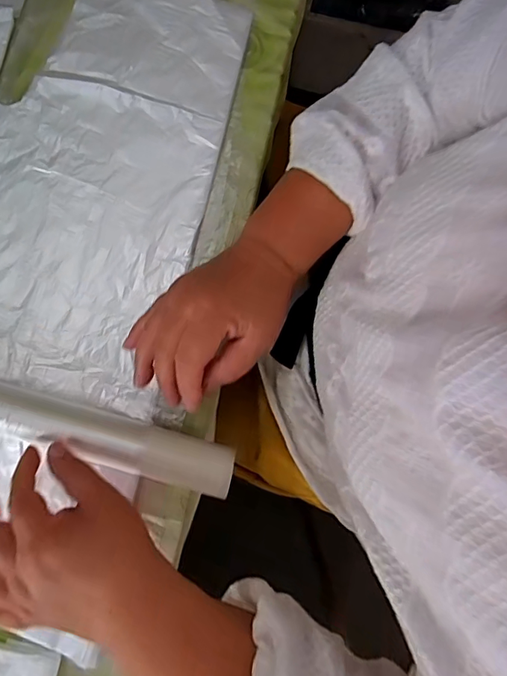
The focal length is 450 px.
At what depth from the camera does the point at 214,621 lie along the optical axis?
0.342 meters

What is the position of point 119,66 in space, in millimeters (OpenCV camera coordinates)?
(-143, -288, 406)

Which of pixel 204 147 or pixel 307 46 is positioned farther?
pixel 307 46

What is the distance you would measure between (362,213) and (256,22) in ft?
0.838

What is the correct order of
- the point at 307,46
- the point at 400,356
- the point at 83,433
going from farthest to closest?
the point at 307,46, the point at 83,433, the point at 400,356

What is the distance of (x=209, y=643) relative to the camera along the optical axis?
0.327 metres

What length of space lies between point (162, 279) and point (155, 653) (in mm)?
265

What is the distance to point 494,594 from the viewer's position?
230 millimetres

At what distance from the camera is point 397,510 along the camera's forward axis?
0.901 ft

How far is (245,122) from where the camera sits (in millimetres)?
416

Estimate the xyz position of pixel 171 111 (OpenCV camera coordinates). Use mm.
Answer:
(-85, -235, 410)

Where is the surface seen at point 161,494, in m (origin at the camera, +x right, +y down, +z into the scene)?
(-0.090, 0.132, 0.438)

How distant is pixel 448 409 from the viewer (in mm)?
232

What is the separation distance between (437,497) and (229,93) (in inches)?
14.80

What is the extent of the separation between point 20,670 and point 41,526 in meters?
0.180

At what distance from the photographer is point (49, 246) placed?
40.9 centimetres

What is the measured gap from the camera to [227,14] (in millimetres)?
406

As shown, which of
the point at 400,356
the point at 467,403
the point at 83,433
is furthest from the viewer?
the point at 83,433

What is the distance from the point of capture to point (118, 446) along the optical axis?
39.2cm

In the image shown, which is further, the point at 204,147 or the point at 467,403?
the point at 204,147

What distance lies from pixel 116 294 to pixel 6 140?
20.2cm

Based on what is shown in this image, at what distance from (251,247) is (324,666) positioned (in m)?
0.280
